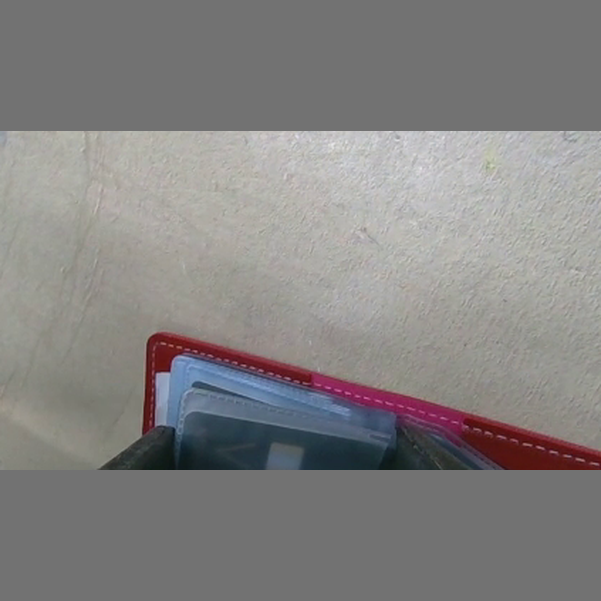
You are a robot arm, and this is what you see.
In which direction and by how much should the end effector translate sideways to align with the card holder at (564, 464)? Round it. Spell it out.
Right: seven centimetres.

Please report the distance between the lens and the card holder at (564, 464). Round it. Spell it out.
Thirteen centimetres.

